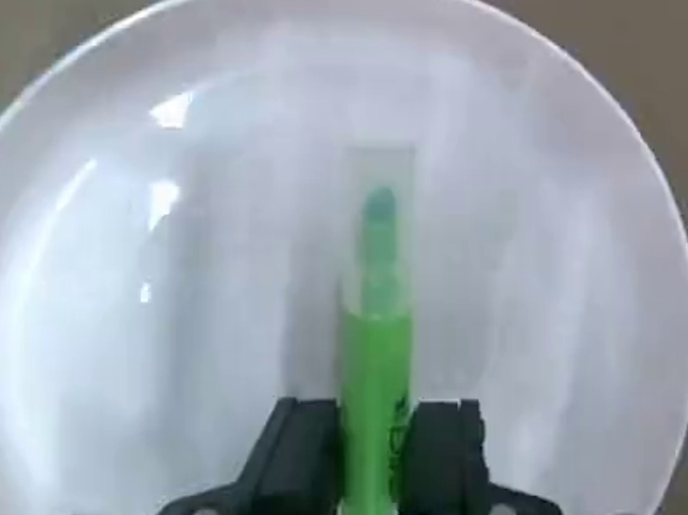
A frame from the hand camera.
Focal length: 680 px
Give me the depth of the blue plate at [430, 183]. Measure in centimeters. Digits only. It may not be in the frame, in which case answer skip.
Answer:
skip
Distance of the surface at [74, 157] from the lens (centimeters)? Digits only.
Answer:
15.5
Camera-to-green marker range (centimeters)? Digits only. It may not be in the frame, in which case answer skip.
Answer:
13.1
